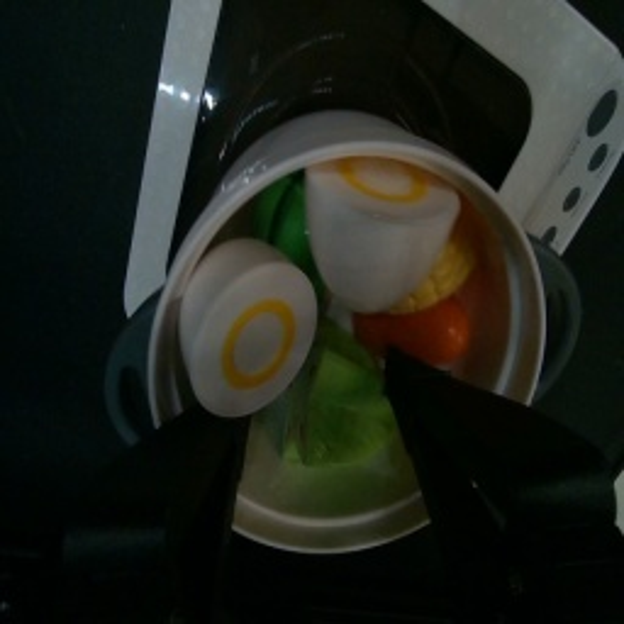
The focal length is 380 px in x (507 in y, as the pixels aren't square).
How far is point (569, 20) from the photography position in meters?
0.149

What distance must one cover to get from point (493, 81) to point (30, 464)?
29.5 cm

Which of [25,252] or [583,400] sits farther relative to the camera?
[583,400]

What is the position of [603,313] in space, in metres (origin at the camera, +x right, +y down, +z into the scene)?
(0.174, -0.001, 0.227)

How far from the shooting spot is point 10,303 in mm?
190

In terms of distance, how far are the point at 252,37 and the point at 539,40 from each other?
0.114 metres

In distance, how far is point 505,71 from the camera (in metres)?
0.159

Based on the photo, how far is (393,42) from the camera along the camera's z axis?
15.4 centimetres

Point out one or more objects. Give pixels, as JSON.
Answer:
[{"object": "pot", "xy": [525, 318]}]

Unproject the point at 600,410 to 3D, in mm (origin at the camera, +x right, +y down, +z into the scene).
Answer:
(197, 49, 259)

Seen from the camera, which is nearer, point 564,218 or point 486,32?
point 486,32

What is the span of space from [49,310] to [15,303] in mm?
16

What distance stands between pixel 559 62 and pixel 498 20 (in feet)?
0.103

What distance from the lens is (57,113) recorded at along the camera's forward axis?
158mm

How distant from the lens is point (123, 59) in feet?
0.499

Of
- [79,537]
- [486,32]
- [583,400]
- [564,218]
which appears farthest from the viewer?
[583,400]

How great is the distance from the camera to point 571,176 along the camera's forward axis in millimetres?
180

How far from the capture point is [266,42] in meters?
0.151
